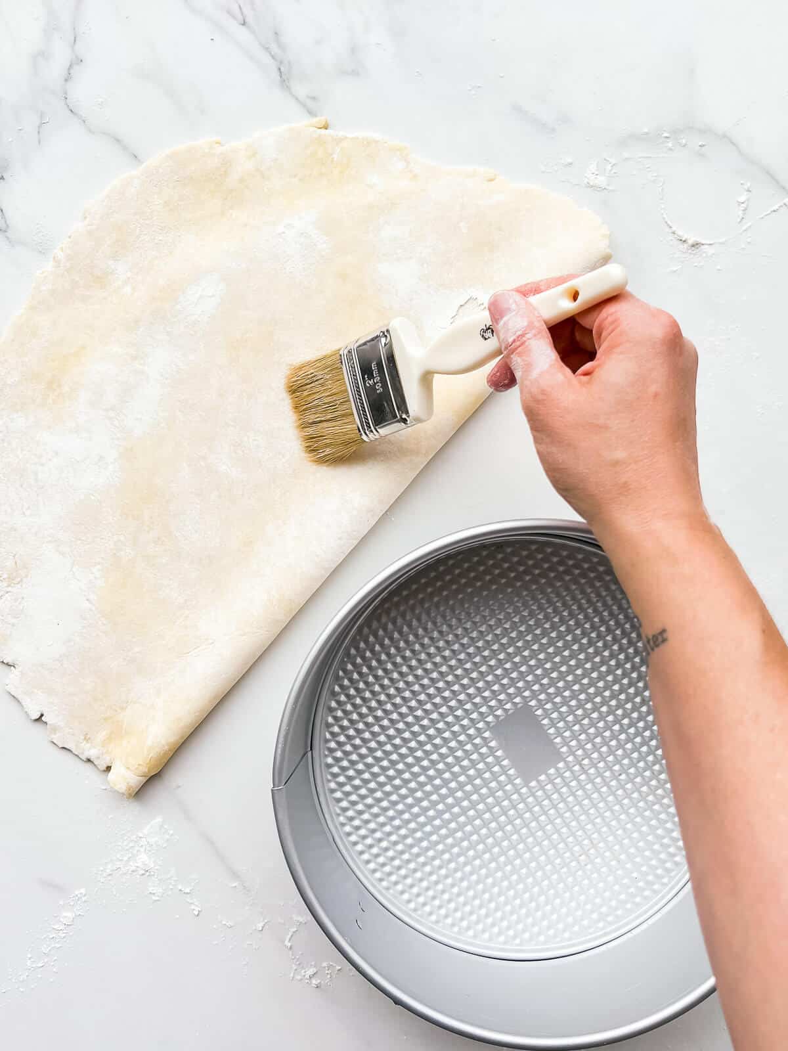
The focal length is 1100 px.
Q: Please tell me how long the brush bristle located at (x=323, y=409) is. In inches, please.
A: That's around 2.2in.
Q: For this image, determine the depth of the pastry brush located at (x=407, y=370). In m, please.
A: The depth is 0.534m.
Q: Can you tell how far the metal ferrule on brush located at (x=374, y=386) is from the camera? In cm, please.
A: Roughly 54.8cm.
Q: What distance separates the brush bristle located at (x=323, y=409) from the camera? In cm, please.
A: About 57.7cm from the camera.
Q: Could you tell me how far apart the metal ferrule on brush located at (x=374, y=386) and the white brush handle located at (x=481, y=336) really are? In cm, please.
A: The distance is about 6.9cm.
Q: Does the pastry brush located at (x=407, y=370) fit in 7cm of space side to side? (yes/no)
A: Yes.
